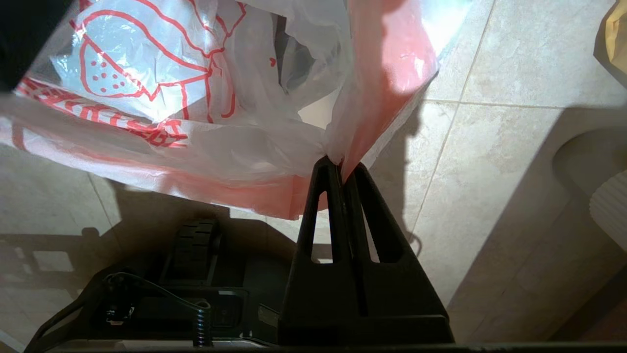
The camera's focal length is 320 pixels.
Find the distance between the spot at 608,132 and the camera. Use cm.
The depth is 51.4 cm.
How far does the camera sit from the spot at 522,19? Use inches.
The depth is 16.6 in.
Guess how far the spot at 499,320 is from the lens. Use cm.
It's 92.4 cm away.
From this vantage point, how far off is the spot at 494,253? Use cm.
Its depth is about 72.8 cm.
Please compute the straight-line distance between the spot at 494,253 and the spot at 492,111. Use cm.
It's about 38.5 cm.
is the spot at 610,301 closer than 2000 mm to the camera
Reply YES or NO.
YES
